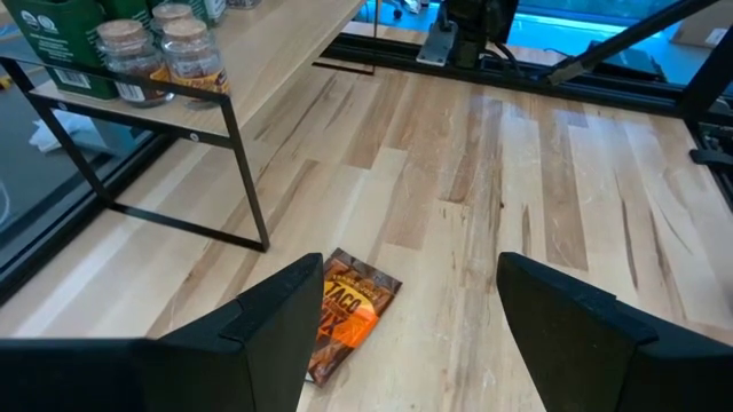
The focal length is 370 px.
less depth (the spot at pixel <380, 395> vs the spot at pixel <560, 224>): the spot at pixel <380, 395>
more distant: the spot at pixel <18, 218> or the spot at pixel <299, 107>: the spot at pixel <18, 218>
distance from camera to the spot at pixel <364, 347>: 13 inches
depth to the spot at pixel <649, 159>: 21 inches
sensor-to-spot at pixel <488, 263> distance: 16 inches
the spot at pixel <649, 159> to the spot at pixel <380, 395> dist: 20 inches
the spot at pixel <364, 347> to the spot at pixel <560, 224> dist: 11 inches
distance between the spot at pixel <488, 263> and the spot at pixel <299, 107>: 15 inches
